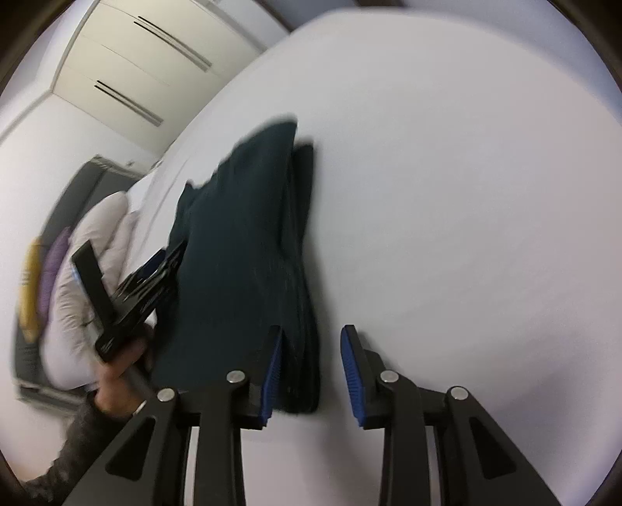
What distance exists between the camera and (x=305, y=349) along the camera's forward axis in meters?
0.13

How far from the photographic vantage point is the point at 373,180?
15.6 centimetres

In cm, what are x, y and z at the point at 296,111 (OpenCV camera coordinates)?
(-1.9, -21.4, 27.4)

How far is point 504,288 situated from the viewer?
0.09 metres

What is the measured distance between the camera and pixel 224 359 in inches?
6.13

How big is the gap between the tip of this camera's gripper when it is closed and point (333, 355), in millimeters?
19

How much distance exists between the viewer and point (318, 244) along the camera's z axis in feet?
0.55

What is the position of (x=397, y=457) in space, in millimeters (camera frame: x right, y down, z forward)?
(21, 46, 42)

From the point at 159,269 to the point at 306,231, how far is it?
15.5 cm

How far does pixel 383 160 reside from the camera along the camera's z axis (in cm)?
15.6

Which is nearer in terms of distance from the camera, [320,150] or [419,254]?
[419,254]

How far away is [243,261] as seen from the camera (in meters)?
0.17

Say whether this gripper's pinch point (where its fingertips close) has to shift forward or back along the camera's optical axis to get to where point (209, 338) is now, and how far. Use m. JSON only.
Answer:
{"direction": "forward", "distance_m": 0.041}

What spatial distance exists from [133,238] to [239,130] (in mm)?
847

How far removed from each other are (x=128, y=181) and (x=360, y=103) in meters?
2.19

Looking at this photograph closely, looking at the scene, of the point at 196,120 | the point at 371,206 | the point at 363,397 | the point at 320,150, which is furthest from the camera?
the point at 196,120

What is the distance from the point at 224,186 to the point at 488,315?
22.8 cm

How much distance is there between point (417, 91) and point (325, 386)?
0.25 meters

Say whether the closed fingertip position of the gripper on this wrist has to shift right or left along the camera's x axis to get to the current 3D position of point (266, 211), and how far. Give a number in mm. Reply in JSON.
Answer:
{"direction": "left", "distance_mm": 32}

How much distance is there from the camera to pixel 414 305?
112 millimetres

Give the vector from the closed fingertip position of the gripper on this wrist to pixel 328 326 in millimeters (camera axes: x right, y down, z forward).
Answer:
(10, -1, 9)

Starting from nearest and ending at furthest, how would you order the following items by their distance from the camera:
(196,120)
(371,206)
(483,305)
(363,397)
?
(363,397) < (483,305) < (371,206) < (196,120)

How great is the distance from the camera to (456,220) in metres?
0.11

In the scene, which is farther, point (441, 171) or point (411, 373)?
point (441, 171)

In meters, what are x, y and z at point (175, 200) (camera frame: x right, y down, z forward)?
(-0.343, -0.171, 0.516)

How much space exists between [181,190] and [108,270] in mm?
572

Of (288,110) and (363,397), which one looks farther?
(288,110)
